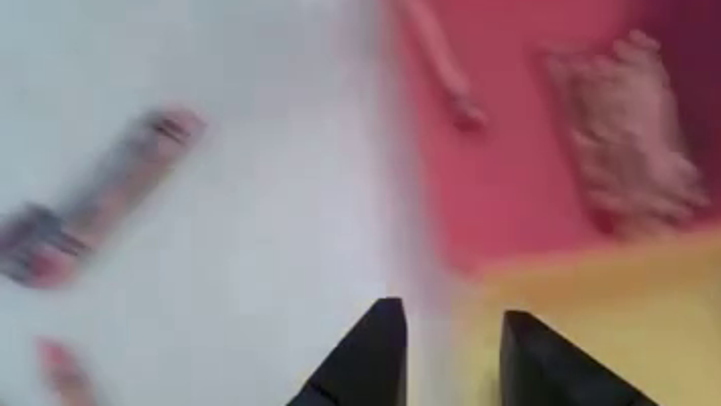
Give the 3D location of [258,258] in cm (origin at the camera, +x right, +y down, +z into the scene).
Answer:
(-3.9, 2.2, 26.0)

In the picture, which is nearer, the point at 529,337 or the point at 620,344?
the point at 529,337

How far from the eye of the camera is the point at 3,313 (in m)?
0.253

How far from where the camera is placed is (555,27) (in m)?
0.292

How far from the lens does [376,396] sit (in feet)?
0.238

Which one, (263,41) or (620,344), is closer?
(620,344)

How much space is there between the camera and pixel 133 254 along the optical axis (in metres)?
0.261

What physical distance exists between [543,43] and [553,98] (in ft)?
0.093

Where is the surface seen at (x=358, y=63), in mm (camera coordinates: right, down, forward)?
(0, -60, 288)

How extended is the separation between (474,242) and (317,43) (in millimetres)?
111

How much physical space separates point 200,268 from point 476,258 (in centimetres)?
10.8

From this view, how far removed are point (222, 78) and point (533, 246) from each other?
148 mm

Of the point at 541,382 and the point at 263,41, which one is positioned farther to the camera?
the point at 263,41

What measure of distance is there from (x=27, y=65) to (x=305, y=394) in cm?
26.7

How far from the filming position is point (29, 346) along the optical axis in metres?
0.249

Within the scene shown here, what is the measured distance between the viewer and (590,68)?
0.916 ft

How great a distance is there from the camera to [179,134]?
0.911 feet

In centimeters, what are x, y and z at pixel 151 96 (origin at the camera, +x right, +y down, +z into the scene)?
(-8.8, -4.5, 28.4)

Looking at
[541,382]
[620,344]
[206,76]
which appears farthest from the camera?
[206,76]

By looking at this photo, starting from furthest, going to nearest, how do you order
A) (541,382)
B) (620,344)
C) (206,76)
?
(206,76)
(620,344)
(541,382)

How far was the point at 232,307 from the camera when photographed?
0.832ft

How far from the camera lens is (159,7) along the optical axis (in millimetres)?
298

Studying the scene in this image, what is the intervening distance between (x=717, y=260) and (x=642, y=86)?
91 mm
